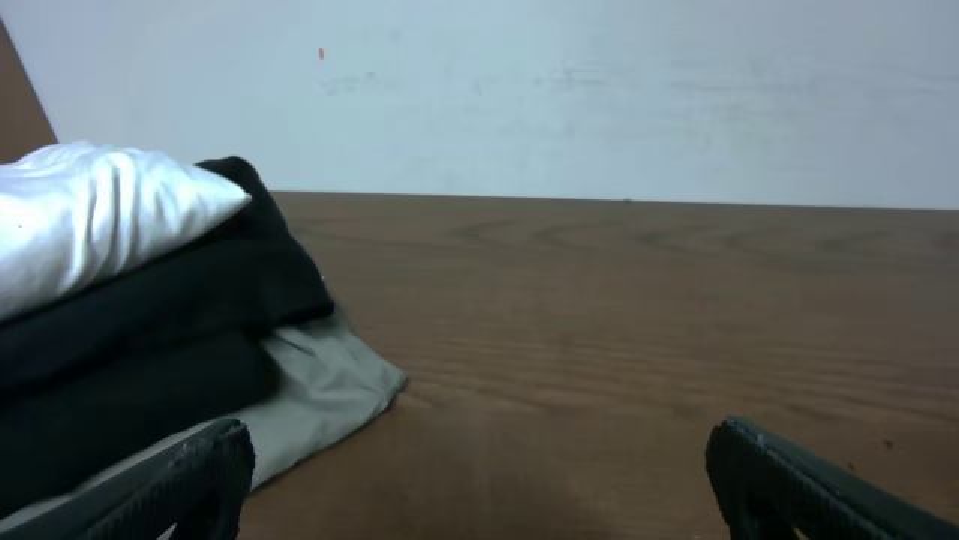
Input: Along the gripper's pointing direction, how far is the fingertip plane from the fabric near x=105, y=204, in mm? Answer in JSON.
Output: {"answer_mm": 150}
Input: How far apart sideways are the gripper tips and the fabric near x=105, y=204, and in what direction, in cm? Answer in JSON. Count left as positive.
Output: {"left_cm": 18.0}
